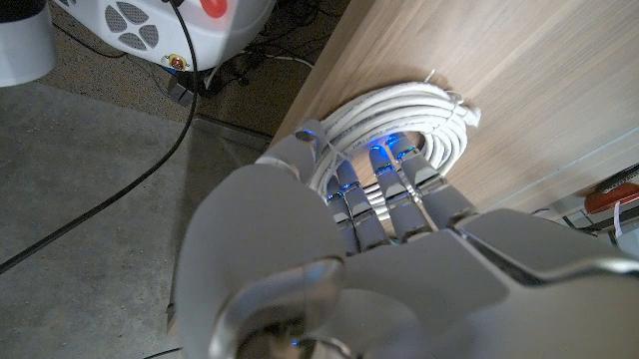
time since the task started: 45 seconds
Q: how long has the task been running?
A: 45 seconds
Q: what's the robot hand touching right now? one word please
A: cable
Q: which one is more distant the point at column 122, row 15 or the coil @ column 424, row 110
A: point at column 122, row 15
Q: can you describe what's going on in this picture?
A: a grey robot hand with blue lights glinting on its fingers is reaching over a light wood surface. below it there's a grey floor, with a black cord and part of a white machine with a red spot on it toward the upper left.
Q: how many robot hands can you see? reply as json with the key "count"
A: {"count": 1}
